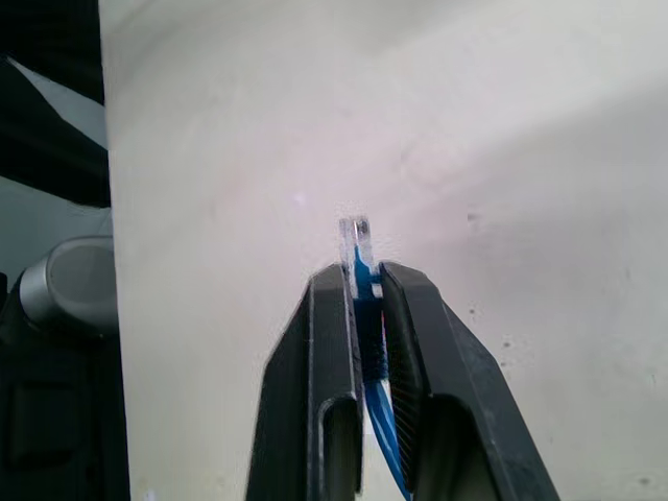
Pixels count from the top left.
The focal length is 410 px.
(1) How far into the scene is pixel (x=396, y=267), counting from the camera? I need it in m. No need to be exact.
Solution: Estimated at 0.09 meters.
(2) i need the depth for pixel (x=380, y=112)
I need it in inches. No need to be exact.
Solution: I'd say 7 inches.
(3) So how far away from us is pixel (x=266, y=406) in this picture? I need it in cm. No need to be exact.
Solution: Roughly 6 centimeters from the viewpoint.
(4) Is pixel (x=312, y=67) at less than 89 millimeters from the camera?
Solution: no
